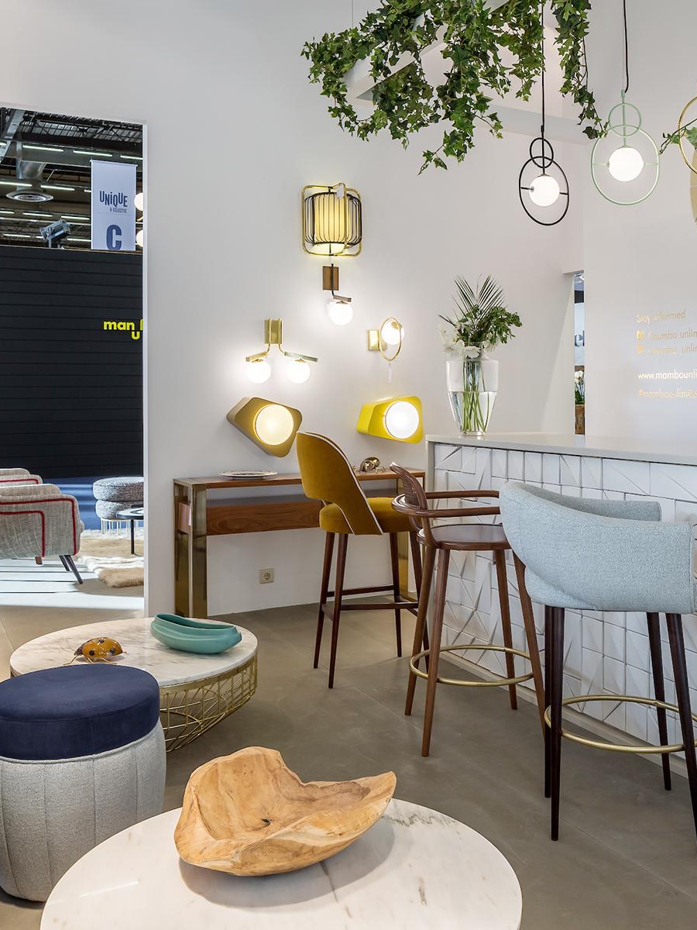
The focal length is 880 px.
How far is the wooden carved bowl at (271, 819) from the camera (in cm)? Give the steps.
Edges: (189, 776), (384, 814)
Physical span: about 34.2 cm
Span in the image = sqrt((384 - 189)^2 + (814 - 776)^2) = 199 px
Depth = focal length * physical span / span in the image = 880 * 34.2 / 199 = 151.2 cm
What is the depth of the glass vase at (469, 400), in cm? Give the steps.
Edges: (475, 356), (474, 435)
Physical span: about 37.5 cm
Span in the image = sqrt((475 - 474)^2 + (435 - 356)^2) = 79 px
Depth = focal length * physical span / span in the image = 880 * 37.5 / 79 = 417.7 cm
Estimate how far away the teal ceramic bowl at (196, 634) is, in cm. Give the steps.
Edges: (150, 627), (240, 640)
Physical span: about 33.7 cm
Span in the image = sqrt((240 - 150)^2 + (640 - 627)^2) = 91 px
Depth = focal length * physical span / span in the image = 880 * 33.7 / 91 = 325.9 cm
